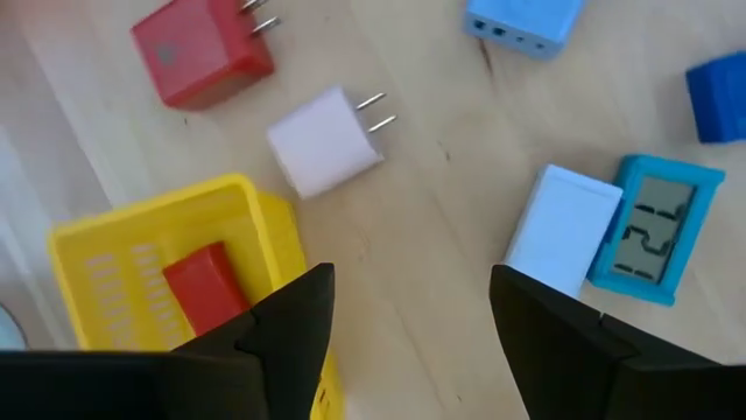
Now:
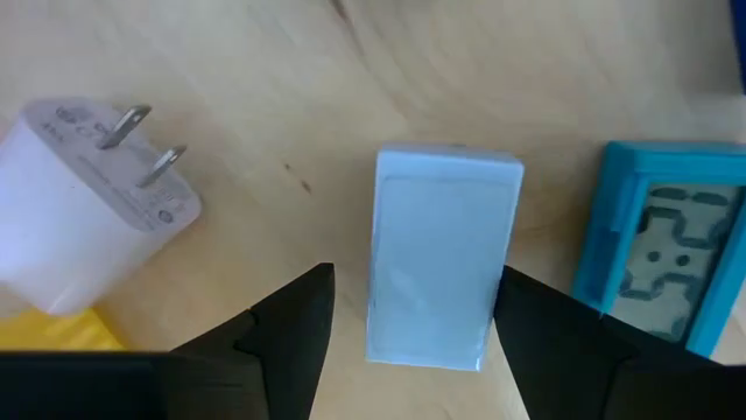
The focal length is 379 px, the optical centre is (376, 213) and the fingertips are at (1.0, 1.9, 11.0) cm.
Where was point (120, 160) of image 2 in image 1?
[362, 117]
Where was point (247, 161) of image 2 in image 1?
[416, 137]
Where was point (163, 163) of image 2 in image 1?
[384, 123]
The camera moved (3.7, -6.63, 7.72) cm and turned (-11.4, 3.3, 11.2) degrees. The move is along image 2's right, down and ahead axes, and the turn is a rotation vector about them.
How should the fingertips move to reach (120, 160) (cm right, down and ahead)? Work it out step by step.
Same point in image 1: (362, 117)
Lens distortion: small
Corrected for the turn = (362, 117) rotated by (11.4, -3.3, -11.2) degrees = (311, 38)
Disparity in x = 311 - 120 = 191 px
Pixels from centre = 311 - 376 = -65 px
Depth = (focal length * move right - pixels from centre * move ahead) / disparity = (379 * 3.7 - (-65) * 7.72) / 191 = (1402.3 - (-501.8)) / 191 = 1904.1 / 191 = 10.0 cm
Right of the camera = (x - centre x) * depth / focal length = (120 - 376) * 10.0 / 379 = -6.8 cm
Down from the camera = (y - centre y) * depth / focal length = (160 - 213) * 10.0 / 379 = -1.4 cm
From the fingertips = (right, down, depth) - fingertips = (-6.8, -1.4, 10.0) - (1.0, 1.9, 11.0) = (-7.8, -3.3, -1.0) cm
Between the fingers? no
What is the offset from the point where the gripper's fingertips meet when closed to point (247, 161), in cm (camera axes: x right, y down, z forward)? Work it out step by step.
Same point in image 1: (416, 137)
Lens distortion: small
Corrected for the turn = (416, 137) rotated by (11.4, -3.3, -11.2) degrees = (372, 50)
Disparity in x = 372 - 247 = 125 px
Pixels from centre = 372 - 376 = -4 px
Depth = (focal length * move right - pixels from centre * move ahead) / disparity = (379 * 3.7 - (-4) * 7.72) / 125 = (1402.3 - (-30.88)) / 125 = 1433.18 / 125 = 11.5 cm
Right of the camera = (x - centre x) * depth / focal length = (247 - 376) * 11.5 / 379 = -3.9 cm
Down from the camera = (y - centre y) * depth / focal length = (161 - 213) * 11.5 / 379 = -1.6 cm
From the fingertips = (right, down, depth) - fingertips = (-3.9, -1.6, 11.5) - (1.0, 1.9, 11.0) = (-4.9, -3.5, 0.5) cm
Between the fingers? no
